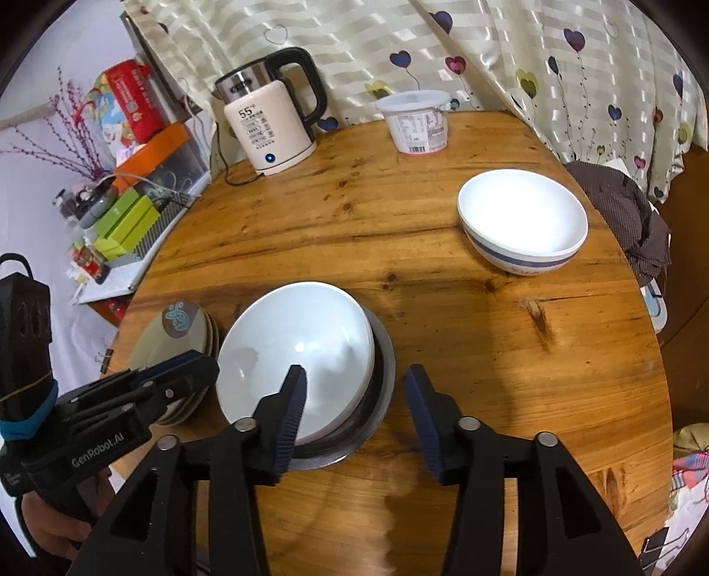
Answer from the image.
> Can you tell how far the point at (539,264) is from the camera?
Estimated at 0.154 m.
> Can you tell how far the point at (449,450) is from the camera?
Estimated at 0.067 m.
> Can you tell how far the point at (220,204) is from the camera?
Estimated at 0.493 m.
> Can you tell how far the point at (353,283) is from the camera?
Estimated at 0.260 m.
